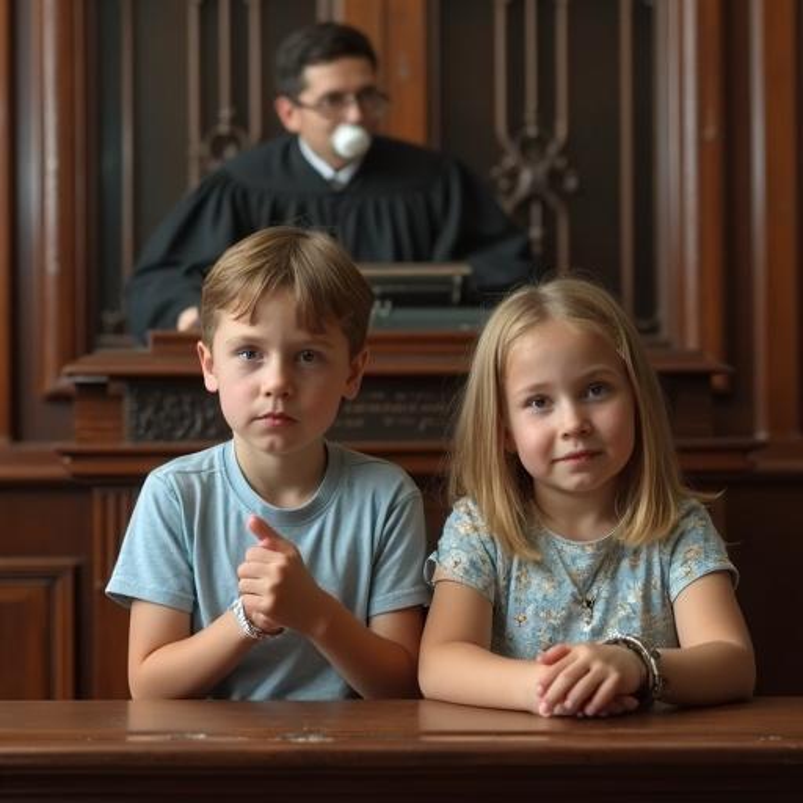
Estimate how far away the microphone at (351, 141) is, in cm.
363.0
